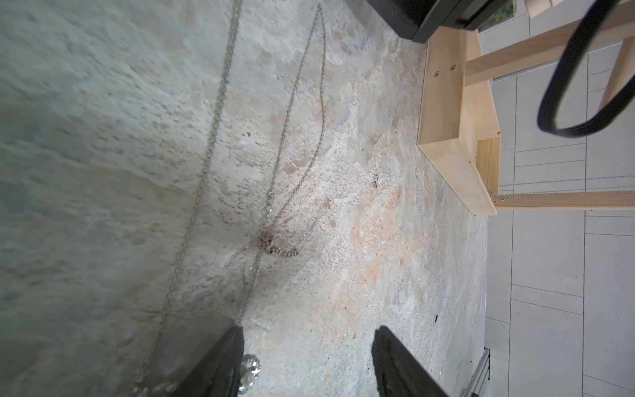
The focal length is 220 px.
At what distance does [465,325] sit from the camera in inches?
16.05

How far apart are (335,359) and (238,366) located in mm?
83

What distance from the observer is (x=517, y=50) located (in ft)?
0.666

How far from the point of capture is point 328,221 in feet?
0.460

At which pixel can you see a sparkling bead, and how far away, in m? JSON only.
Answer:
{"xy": [248, 376], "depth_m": 0.102}

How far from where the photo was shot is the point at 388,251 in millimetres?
197

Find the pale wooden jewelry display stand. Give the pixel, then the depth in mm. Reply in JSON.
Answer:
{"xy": [453, 137], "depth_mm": 219}

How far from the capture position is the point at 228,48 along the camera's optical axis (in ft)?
0.308

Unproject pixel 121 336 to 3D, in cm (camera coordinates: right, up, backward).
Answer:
(-6.0, -3.8, -7.1)

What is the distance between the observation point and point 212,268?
0.297 ft

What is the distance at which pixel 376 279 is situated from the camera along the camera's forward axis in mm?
182

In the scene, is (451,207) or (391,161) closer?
(391,161)

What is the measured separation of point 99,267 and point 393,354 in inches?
3.79

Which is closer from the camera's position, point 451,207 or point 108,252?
point 108,252

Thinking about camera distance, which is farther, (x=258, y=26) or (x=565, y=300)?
(x=565, y=300)

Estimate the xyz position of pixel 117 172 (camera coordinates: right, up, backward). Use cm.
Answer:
(-6.0, 1.1, -7.0)

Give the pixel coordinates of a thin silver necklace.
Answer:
(276, 163)

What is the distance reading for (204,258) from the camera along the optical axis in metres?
0.089

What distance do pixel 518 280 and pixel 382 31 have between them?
70.7cm

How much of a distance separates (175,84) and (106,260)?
6.0 cm
